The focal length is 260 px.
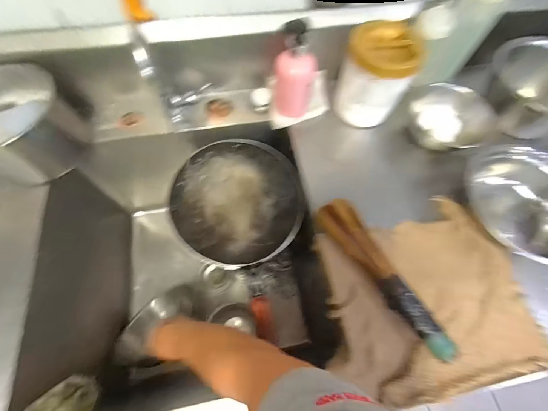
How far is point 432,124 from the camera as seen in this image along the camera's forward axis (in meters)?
0.582

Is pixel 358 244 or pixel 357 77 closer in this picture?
pixel 358 244

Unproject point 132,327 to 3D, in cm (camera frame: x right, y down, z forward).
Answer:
(-37.5, 32.5, 68.5)

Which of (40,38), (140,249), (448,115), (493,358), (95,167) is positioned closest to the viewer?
(493,358)

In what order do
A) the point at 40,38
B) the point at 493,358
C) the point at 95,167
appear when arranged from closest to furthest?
1. the point at 493,358
2. the point at 40,38
3. the point at 95,167

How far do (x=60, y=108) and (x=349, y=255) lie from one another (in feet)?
1.936

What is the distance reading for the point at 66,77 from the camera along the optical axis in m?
0.493

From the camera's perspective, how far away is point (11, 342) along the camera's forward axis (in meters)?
0.401

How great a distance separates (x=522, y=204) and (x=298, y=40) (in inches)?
21.22

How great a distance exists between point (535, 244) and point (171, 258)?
91.5 cm

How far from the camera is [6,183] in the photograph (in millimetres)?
498

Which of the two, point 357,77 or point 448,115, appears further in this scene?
point 448,115

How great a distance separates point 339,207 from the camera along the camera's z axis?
46.2 cm

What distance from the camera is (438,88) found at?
0.556 metres

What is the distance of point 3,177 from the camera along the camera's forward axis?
49.6 cm

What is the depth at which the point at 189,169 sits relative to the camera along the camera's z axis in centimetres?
57.5

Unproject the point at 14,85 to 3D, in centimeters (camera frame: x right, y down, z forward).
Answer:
(-54.7, -25.4, 54.3)

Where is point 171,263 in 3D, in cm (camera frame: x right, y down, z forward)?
(-33.0, 18.6, 83.1)

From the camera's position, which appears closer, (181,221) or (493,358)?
(493,358)

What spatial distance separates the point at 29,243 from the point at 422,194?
848mm

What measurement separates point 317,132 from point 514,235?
0.464 metres

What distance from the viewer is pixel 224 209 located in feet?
1.942

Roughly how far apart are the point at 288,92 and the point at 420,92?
0.963 feet
